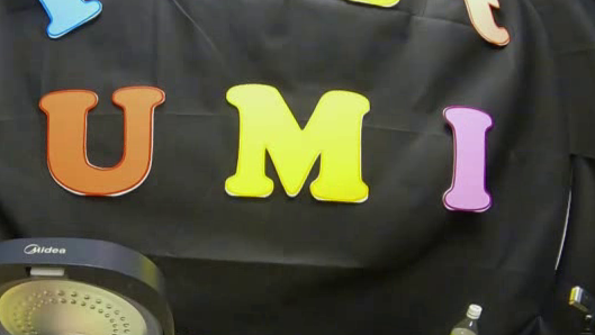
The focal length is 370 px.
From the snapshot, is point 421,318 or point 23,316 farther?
point 421,318

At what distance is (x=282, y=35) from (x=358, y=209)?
499 mm

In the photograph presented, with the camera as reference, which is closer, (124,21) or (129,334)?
(129,334)

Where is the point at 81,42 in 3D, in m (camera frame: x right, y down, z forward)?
(-0.498, -0.394, 0.749)

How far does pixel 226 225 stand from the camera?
2.667ft

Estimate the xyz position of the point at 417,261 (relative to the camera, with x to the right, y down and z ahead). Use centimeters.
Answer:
(32.1, 24.1, 85.7)

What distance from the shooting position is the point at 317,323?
0.836 metres

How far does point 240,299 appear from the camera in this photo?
2.637 ft

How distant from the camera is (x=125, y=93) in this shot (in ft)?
2.537

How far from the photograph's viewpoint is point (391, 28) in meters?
0.895

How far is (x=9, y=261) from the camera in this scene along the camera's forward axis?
20.5 cm

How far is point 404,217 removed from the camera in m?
0.860

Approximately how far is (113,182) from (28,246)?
587 millimetres

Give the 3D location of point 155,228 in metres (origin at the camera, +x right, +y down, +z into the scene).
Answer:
(-0.329, 0.161, 0.778)

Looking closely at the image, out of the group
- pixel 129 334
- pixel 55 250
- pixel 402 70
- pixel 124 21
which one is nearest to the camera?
pixel 55 250

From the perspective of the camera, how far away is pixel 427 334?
0.828 metres

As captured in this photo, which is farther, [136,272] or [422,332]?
[422,332]

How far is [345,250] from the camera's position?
850 millimetres

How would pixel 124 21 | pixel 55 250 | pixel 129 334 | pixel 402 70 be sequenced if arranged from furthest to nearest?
1. pixel 402 70
2. pixel 124 21
3. pixel 129 334
4. pixel 55 250

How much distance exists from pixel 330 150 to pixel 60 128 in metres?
0.657

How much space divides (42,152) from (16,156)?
0.078 meters

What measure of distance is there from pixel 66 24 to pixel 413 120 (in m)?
0.913

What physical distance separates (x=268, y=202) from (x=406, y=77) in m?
0.521
